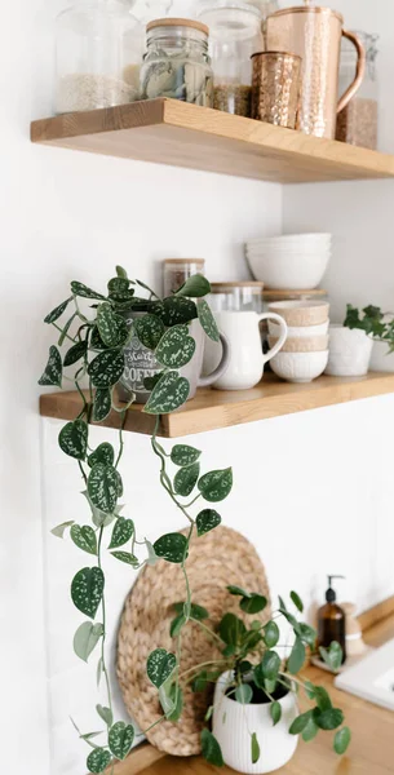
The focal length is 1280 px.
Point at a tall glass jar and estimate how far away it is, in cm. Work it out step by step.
Location: (363, 100)
Edge pixels: (358, 145), (361, 32)
Span in the image = sqrt((361 - 358)^2 + (145 - 32)^2) = 113 px
Real span: about 19.5 cm
Distance = focal length * real span / span in the image = 1280 * 19.5 / 113 = 220.9 cm
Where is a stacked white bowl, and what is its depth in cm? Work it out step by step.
Location: (290, 260)
Edge pixels: (248, 262), (330, 257)
Span in the image = sqrt((330 - 248)^2 + (262 - 257)^2) = 82 px
Real span: about 14.1 cm
Distance = focal length * real span / span in the image = 1280 * 14.1 / 82 = 220.1 cm
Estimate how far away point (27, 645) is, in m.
1.883
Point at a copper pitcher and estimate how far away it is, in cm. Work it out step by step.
Location: (317, 62)
Edge pixels: (301, 7), (333, 136)
Span in the image = sqrt((333 - 301)^2 + (136 - 7)^2) = 133 px
Real span: about 21.0 cm
Distance = focal length * real span / span in the image = 1280 * 21.0 / 133 = 202.1 cm
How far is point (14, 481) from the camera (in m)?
1.845
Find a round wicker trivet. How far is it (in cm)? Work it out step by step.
Location: (198, 646)
Edge pixels: (141, 729), (224, 527)
Span in the image = sqrt((224 - 141)^2 + (729 - 527)^2) = 218 px
Real span: about 35.0 cm
Distance = focal length * real span / span in the image = 1280 * 35.0 / 218 = 205.5 cm
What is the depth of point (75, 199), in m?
1.899
